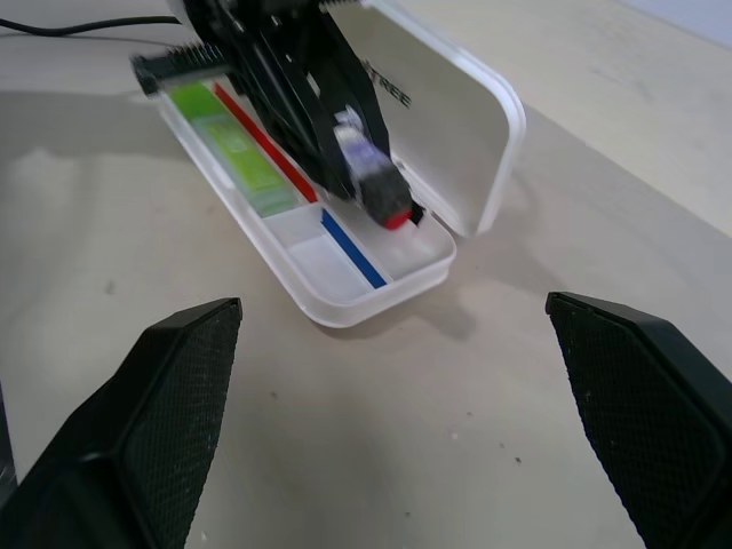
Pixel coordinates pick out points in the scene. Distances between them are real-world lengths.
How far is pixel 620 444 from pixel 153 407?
0.244 ft

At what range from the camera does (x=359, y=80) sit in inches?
6.90

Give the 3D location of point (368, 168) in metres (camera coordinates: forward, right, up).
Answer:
(0.156, 0.003, 0.037)

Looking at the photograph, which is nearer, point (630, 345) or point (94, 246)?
point (630, 345)

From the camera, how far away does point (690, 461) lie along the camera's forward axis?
6.0cm

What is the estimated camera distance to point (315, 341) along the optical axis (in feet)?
0.677

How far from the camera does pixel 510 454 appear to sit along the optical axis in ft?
0.572

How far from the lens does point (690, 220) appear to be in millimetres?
307

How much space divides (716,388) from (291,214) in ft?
0.664

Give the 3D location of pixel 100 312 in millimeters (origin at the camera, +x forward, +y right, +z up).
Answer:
(207, -120, -18)

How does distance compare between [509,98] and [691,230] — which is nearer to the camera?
[509,98]

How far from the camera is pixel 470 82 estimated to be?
0.566 feet

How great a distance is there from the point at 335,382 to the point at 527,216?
171 millimetres

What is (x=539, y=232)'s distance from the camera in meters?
0.276

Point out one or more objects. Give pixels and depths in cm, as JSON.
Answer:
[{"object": "lime-green marker", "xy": [229, 142], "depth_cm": 26.1}, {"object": "red marker", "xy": [373, 183], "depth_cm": 15.5}, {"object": "pencil case", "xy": [344, 257], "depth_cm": 23.2}]

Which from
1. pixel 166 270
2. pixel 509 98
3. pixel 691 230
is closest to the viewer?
pixel 509 98

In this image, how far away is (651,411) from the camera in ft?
0.222

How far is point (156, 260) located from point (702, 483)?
230 millimetres
